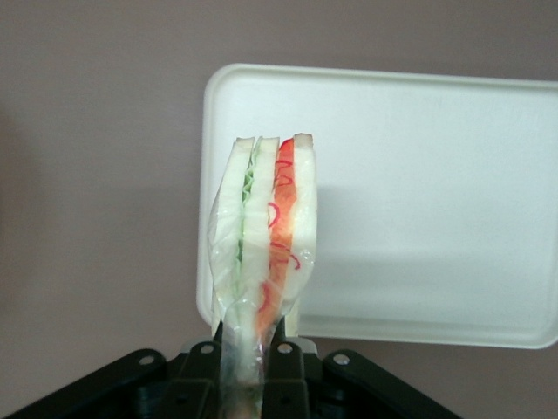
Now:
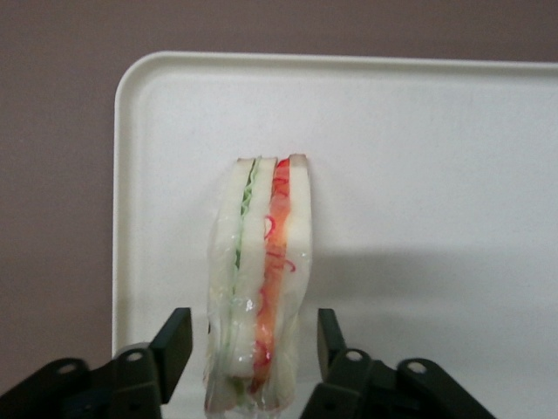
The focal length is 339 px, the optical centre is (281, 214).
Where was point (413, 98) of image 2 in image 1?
[401, 102]
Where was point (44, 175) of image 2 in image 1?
[152, 144]
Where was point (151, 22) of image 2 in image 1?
[229, 43]
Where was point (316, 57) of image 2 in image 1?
[339, 72]
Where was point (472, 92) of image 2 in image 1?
[439, 99]
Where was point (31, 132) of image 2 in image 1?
[145, 114]
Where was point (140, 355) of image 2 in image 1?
on the gripper
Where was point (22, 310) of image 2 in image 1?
[134, 235]
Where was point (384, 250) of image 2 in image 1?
[378, 202]
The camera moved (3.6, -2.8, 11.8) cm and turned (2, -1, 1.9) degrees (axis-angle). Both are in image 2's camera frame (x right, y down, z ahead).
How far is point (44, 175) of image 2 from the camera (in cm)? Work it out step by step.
Same point in image 1: (152, 144)
Lens distortion: small
Corrected for the turn = (152, 144) rotated by (-2, 1, -1.9) degrees = (157, 161)
Shift in x = 157 - 44 = 113 px
Pixels from centre = 157 - 281 = -124 px
Depth = (focal length × move right - pixels from centre × move ahead) / shift = (339 × 3.6 - (-124) × 11.8) / 113 = (1220.4 - (-1463.2)) / 113 = 2683.6 / 113 = 23.7 cm
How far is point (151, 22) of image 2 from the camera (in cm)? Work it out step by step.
Same point in image 1: (229, 43)
Lens distortion: small
Corrected for the turn = (229, 43) rotated by (-2, 1, -1.9) degrees = (231, 60)
Shift in x = 231 - 151 = 80 px
Pixels from centre = 231 - 281 = -50 px
Depth = (focal length × move right - pixels from centre × move ahead) / shift = (339 × 3.6 - (-50) × 11.8) / 80 = (1220.4 - (-590)) / 80 = 1810.4 / 80 = 22.6 cm
